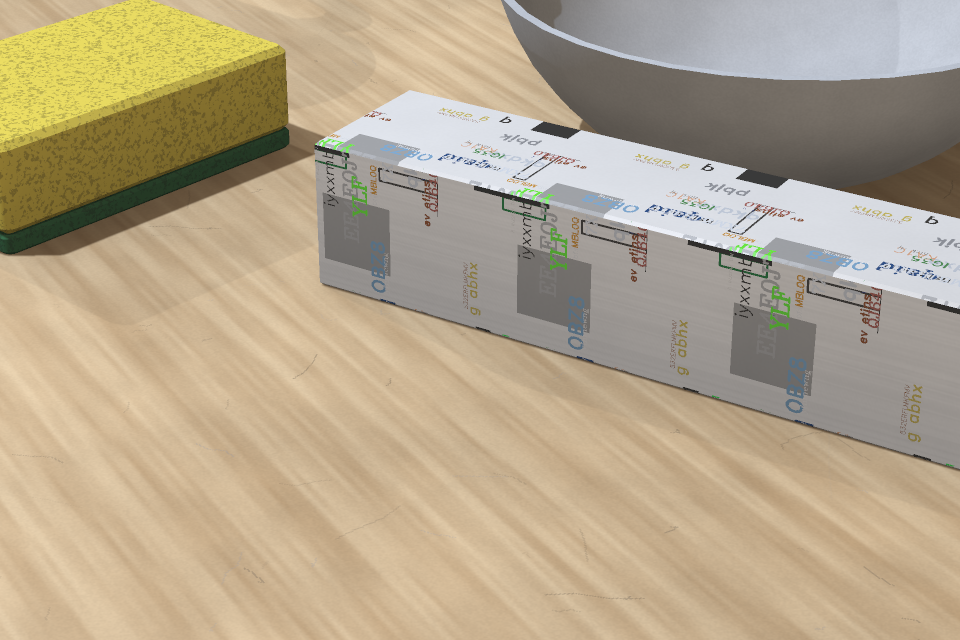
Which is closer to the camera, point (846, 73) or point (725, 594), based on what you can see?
point (725, 594)

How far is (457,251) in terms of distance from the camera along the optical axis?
55.2cm

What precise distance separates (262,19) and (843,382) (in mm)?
338

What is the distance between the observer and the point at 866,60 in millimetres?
702

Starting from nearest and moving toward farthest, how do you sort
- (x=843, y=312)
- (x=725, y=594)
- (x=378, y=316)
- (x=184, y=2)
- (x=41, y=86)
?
(x=725, y=594)
(x=843, y=312)
(x=378, y=316)
(x=41, y=86)
(x=184, y=2)

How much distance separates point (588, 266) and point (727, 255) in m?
0.040

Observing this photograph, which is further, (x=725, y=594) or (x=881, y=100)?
(x=881, y=100)

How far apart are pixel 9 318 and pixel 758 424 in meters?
0.199

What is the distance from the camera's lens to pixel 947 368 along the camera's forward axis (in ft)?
1.599

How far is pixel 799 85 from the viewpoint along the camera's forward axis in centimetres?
57.0

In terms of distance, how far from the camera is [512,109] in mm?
696

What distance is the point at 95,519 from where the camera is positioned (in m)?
0.479

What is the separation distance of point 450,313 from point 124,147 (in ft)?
0.392

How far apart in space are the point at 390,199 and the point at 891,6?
228mm

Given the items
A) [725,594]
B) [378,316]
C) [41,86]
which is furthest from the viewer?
[41,86]

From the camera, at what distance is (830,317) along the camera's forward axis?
0.499 m

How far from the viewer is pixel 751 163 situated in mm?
601

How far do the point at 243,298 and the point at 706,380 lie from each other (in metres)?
0.131

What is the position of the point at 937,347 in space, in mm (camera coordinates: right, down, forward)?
(104, 6, 487)

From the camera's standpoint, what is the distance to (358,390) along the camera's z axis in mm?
531

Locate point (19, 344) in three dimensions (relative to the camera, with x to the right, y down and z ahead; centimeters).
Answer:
(-11.9, 0.6, 55.3)

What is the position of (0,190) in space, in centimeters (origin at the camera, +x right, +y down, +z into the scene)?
(-13.2, -3.6, 59.0)
